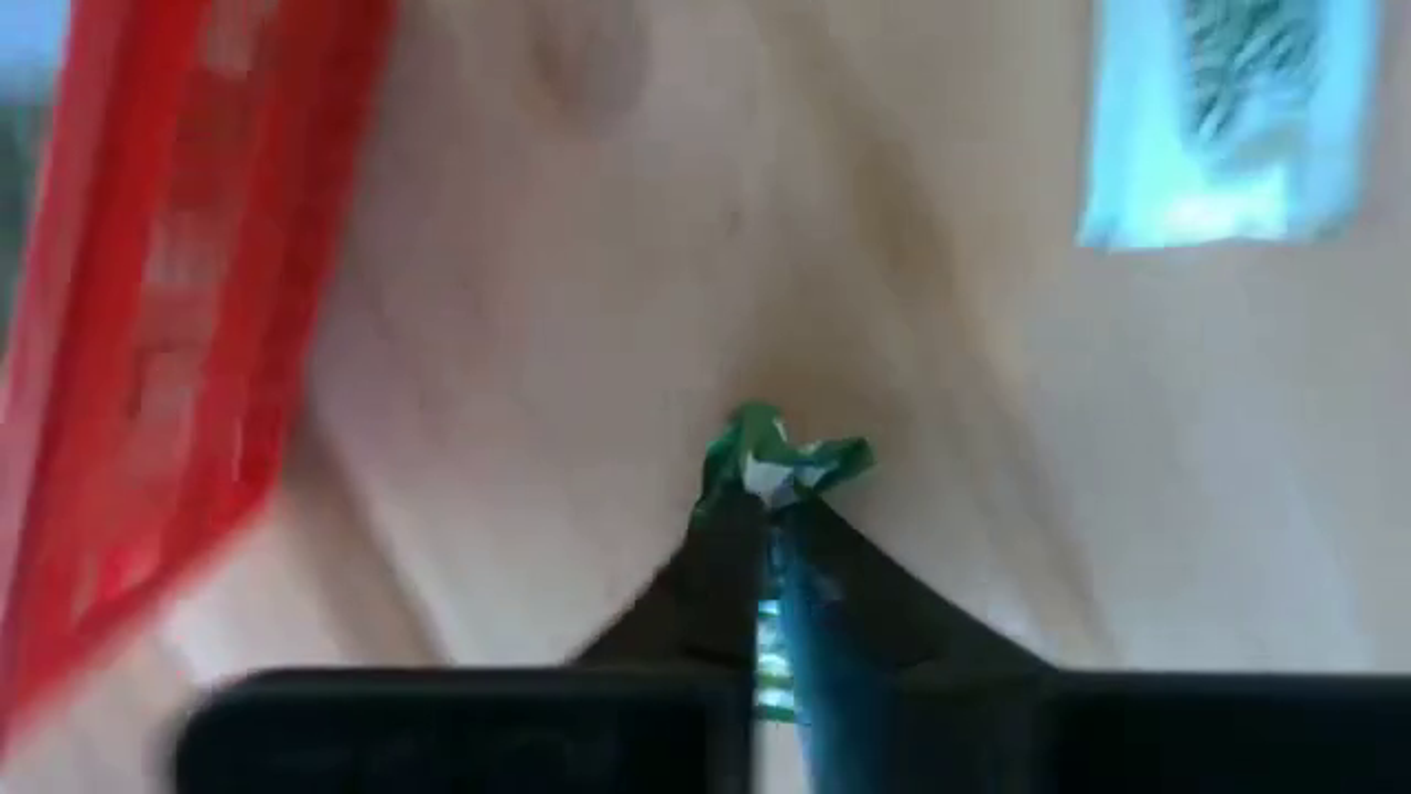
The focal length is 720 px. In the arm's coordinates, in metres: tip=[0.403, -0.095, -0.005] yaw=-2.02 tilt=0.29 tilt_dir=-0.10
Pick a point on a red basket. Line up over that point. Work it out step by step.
Red basket: pixel (212, 111)
Spot straight below the gripper: (776, 528)
Gap right in the image: about -0.056 m
Gap up in the image: about 0.052 m
Image right, in the arm's axes = (cos(yaw), sin(yaw)) = (cos(-2.02), sin(-2.02)) = (-0.434, -0.901)
Image up, in the arm's axes = (-sin(yaw), cos(yaw)) = (0.901, -0.434)
Move = gap right * image right + gap up * image up = -0.056 * (-0.434, -0.901) + 0.052 * (0.901, -0.434) = (0.071, 0.028) m
New position = tip + move = (0.403, -0.095) + (0.071, 0.028) = (0.474, -0.067) m
Length of the move = sqrt(0.071^2 + 0.028^2) = 0.076 m
Lined up before moving (within 0.02 m)? 0.076 >= 0.02, so no
